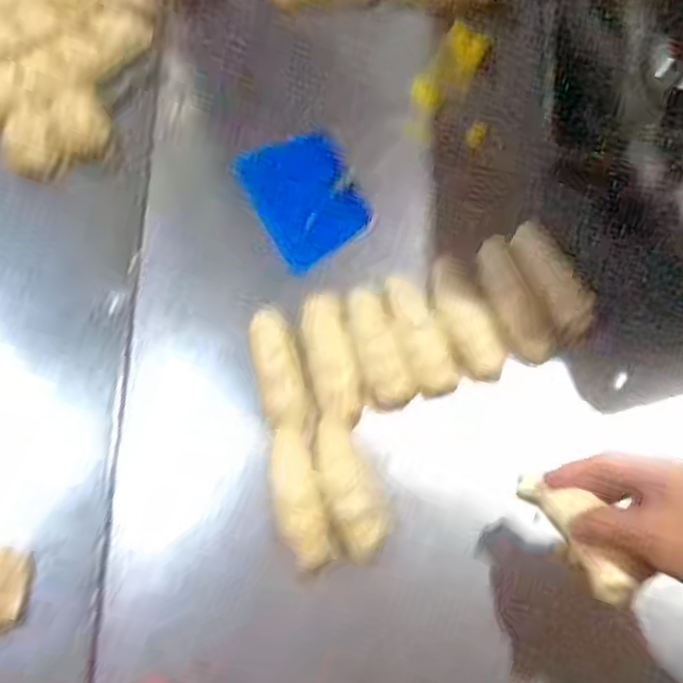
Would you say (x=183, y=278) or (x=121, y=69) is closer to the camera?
(x=183, y=278)

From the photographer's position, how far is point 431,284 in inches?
24.05

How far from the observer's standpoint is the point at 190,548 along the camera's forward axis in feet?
1.96

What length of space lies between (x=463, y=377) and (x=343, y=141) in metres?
0.27

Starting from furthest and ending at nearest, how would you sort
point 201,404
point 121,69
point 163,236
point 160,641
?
point 121,69
point 163,236
point 201,404
point 160,641

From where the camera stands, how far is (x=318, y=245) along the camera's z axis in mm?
663

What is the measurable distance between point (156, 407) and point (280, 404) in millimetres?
118

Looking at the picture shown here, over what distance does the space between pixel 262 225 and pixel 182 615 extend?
0.33m

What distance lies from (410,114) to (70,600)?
1.652ft

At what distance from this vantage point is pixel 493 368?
580 millimetres

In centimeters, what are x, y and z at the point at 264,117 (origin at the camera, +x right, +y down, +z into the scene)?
(-6.7, -21.4, 72.1)

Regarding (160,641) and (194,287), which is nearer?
(160,641)

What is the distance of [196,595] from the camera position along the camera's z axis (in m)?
0.58

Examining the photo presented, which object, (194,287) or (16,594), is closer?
(16,594)

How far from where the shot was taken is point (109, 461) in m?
0.64

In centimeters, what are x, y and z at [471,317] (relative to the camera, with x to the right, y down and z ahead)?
(11.2, -2.1, 59.6)

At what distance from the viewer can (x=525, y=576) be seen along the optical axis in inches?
20.84

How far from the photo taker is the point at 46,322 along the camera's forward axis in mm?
841

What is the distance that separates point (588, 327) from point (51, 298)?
561mm

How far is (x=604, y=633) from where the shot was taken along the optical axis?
1.648 ft

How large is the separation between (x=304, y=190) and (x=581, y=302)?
0.893 ft

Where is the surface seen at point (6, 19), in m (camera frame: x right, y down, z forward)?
(-0.321, -0.320, 0.802)

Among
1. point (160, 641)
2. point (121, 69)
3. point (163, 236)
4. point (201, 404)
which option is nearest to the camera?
point (160, 641)
